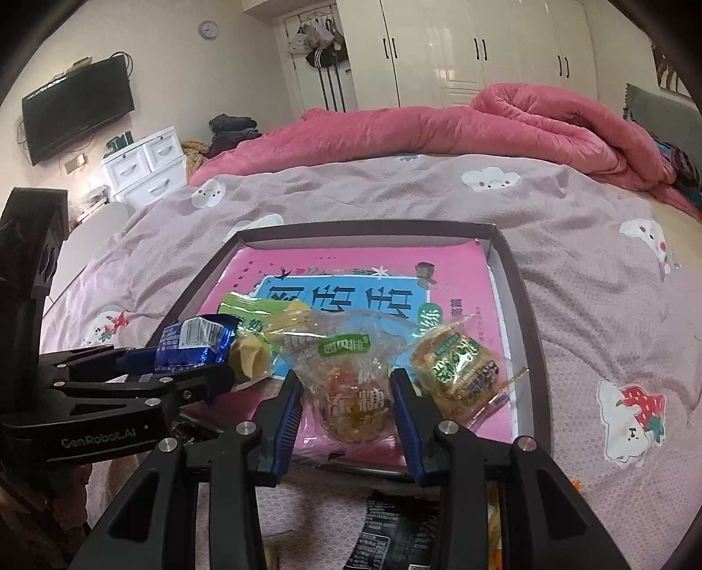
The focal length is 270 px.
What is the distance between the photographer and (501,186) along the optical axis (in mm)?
332

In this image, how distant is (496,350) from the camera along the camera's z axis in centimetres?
16.8

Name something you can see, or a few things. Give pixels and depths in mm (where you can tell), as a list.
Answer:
- clear-wrapped candy [351, 403]
- shallow dark-rimmed box [517, 281]: 180 mm
- golden packet [460, 368]: 135 mm
- pink quilt [482, 127]: 485 mm
- black packet [395, 535]: 90 mm

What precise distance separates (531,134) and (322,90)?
119.14 inches

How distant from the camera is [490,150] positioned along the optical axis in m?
0.500

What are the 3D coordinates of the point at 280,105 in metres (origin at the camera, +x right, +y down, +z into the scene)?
(-0.788, -2.349, 2.428)

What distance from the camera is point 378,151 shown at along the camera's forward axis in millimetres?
578

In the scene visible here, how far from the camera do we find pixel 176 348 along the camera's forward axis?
0.146 metres

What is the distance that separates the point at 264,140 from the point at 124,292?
2.113 ft

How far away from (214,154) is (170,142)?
400mm

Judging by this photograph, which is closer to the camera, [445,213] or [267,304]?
[267,304]

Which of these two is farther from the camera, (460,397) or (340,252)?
(340,252)

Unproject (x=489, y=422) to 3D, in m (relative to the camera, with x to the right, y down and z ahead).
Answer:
(0.084, 0.068, 0.133)

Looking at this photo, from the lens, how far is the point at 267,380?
184 millimetres

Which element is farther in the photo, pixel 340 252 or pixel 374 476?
pixel 340 252

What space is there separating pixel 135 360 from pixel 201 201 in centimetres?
48.1

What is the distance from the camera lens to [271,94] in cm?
223.9

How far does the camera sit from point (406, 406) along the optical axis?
0.090 m
